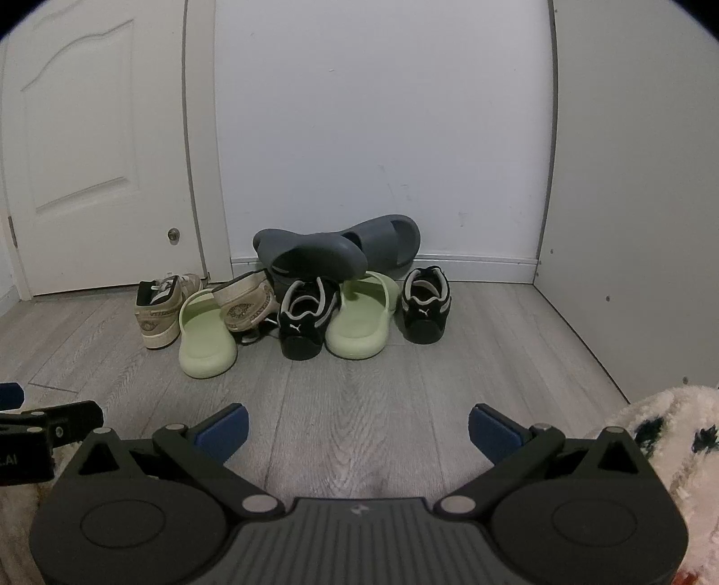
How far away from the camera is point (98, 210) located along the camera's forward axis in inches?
25.07

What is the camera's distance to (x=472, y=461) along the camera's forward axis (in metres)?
0.351

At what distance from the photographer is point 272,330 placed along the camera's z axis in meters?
0.582

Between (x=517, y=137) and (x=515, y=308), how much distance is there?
376 millimetres

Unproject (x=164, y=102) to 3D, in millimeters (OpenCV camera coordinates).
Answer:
(-430, -481, 521)

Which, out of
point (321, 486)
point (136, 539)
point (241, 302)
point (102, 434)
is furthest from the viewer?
point (241, 302)

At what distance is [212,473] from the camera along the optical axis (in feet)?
0.212

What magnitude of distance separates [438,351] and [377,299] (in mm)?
155

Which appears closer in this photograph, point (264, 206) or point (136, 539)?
point (136, 539)

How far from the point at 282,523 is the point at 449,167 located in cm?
71.3

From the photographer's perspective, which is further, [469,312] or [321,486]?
[469,312]

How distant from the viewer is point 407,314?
0.542m

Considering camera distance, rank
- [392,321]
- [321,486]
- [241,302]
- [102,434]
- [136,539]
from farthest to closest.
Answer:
[392,321]
[241,302]
[321,486]
[102,434]
[136,539]

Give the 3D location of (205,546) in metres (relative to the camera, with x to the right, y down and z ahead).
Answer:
(-0.025, 0.036, 0.041)

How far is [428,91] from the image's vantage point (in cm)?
54.7

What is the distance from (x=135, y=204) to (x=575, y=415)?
979 mm

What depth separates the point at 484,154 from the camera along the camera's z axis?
0.614 meters

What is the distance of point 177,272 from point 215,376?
0.405 metres

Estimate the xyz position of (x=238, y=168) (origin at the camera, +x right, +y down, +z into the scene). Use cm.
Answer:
(-26.0, -32.9, 62.4)

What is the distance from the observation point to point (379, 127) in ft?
1.939

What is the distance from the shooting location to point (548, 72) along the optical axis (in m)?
0.498

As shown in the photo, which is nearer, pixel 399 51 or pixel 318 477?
pixel 318 477

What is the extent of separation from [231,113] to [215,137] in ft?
0.199
